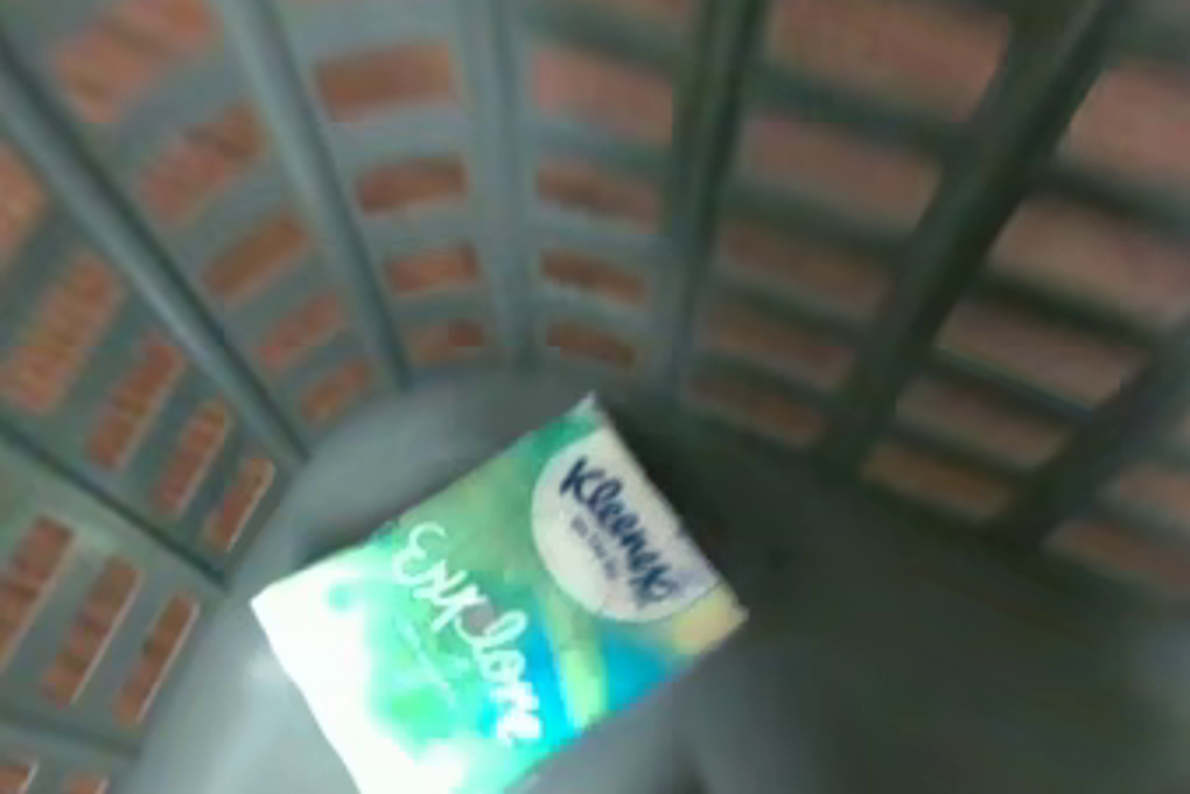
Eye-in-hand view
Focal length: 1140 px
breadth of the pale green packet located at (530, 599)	0.048 meters
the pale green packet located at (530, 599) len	0.071 meters
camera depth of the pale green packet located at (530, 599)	0.193 meters
